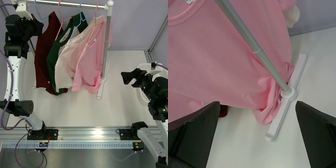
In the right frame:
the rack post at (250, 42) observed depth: 12.2 inches
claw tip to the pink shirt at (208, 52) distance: 8.9 inches
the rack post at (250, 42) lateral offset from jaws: Left 0.6 inches
